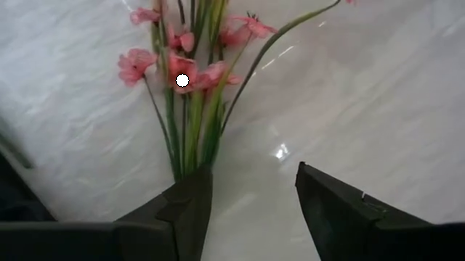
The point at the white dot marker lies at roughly 194 millimeters from the camera.
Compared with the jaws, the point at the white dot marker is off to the left.
